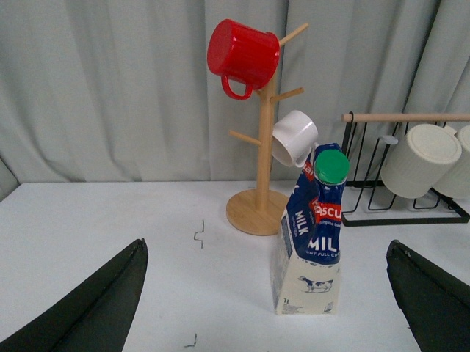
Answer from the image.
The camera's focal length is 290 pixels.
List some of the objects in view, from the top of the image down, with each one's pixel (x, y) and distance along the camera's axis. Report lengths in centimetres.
red mug: [248, 56]; 33.9 cm
white mug: [294, 136]; 44.5 cm
white mug: [427, 152]; 40.2 cm
white mug: [455, 183]; 45.0 cm
black dish rack: [374, 204]; 54.2 cm
wooden mug tree: [258, 211]; 51.1 cm
milk carton: [305, 270]; 29.3 cm

